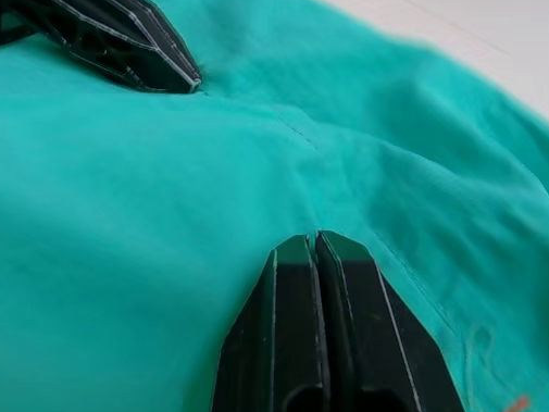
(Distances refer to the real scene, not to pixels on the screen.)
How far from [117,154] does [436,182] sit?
0.082 meters

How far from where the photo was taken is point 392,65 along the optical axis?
147 millimetres

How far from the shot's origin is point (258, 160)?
11.3 cm

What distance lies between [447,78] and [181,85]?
0.288 feet

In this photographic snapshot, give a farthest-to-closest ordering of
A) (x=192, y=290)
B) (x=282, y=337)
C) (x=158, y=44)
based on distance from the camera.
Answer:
(x=158, y=44) > (x=192, y=290) > (x=282, y=337)

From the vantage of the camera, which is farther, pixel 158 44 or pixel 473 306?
pixel 158 44

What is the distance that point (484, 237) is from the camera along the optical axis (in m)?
0.101

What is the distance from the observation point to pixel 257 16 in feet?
0.557

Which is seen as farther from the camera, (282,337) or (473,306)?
(473,306)

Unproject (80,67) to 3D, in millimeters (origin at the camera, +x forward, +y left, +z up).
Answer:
(147, 66, 47)

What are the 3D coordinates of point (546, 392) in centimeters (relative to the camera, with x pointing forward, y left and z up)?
(8.1, -5.4, -3.7)

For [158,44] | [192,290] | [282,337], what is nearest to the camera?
[282,337]

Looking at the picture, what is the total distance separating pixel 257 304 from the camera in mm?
71

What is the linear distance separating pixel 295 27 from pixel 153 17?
0.054 meters

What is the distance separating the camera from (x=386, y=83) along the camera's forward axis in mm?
144

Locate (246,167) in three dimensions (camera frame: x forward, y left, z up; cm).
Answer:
(11.0, 0.7, 1.0)

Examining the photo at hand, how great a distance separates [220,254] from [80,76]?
3.50 inches

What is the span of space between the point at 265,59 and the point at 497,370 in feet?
0.399

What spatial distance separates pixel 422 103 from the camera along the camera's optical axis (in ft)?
0.436

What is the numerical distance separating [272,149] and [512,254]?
0.213ft

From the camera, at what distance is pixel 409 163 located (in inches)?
4.64

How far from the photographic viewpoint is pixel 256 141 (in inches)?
4.61

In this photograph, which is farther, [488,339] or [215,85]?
[215,85]
